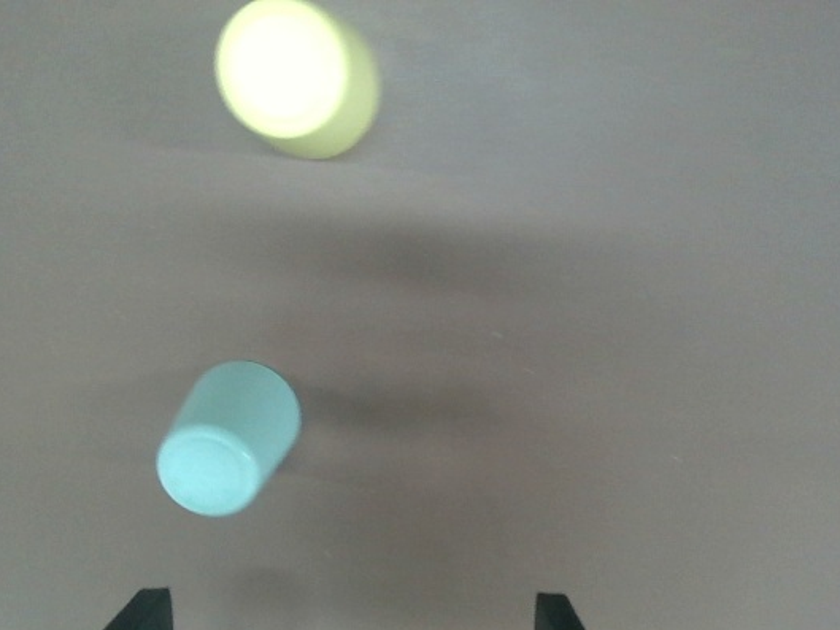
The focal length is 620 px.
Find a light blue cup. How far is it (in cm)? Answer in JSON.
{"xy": [235, 427], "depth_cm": 33.4}
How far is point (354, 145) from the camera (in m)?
0.353
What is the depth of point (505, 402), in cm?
40.7
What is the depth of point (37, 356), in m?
0.401
